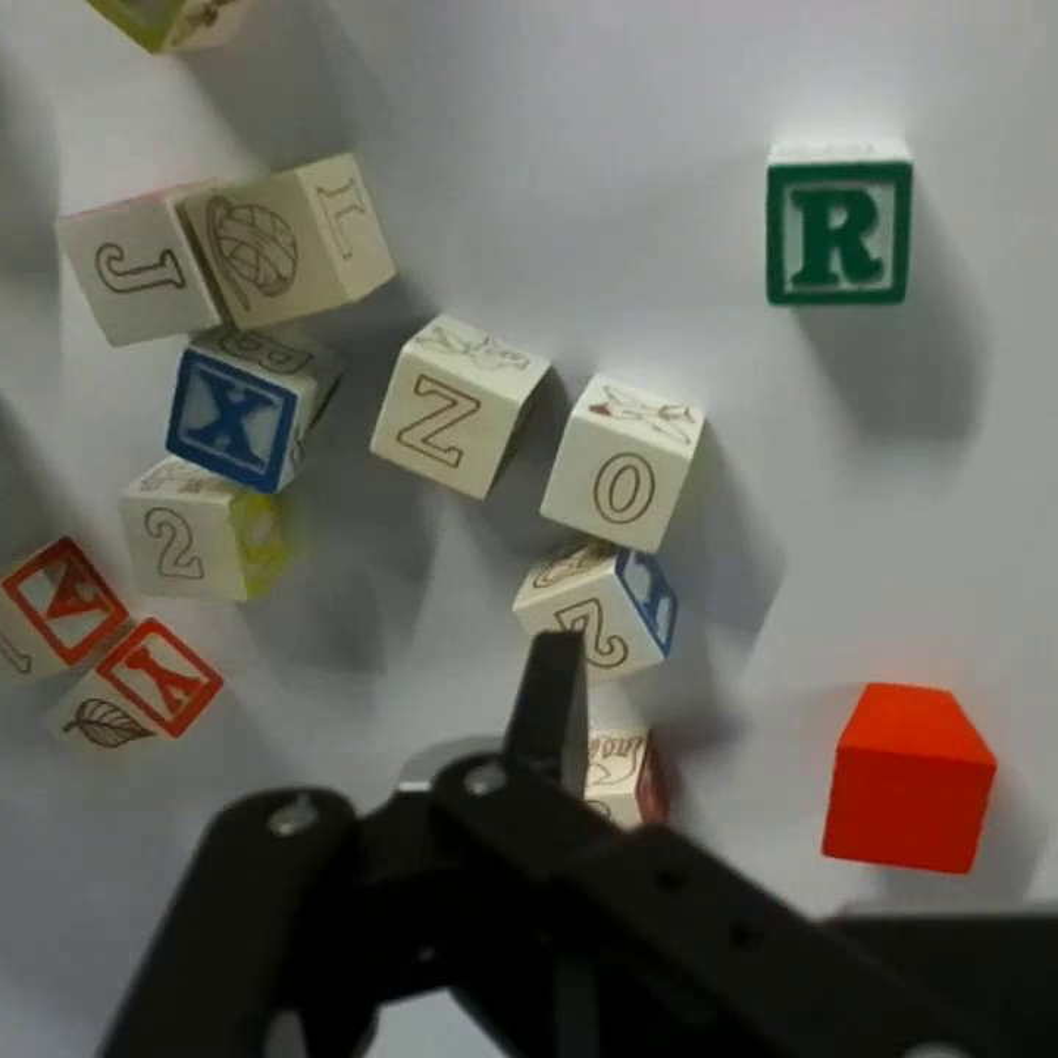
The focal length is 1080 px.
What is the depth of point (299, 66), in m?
0.254
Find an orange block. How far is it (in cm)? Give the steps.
Location: (907, 786)
Opposite edges: (899, 867), (927, 687)
Apparent span = sqrt((927 - 899)**2 + (867 - 687)**2) = 182 px
Real span ~ 4.9 cm
Distance = focal length * real span / apparent span = 1080 * 4.9 / 182 = 29.1 cm
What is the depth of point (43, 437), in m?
0.311
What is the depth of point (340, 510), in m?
0.308
